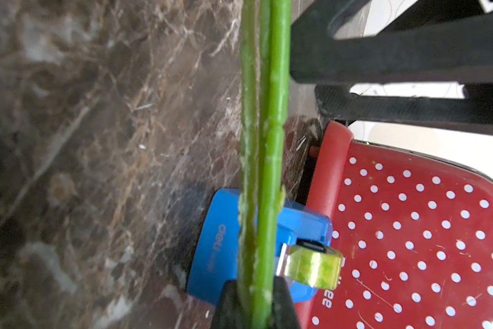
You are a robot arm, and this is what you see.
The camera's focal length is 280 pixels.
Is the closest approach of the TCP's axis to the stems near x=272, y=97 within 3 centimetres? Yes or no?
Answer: no
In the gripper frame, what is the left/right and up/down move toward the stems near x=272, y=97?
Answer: right by 0.4 centimetres and up by 6.2 centimetres
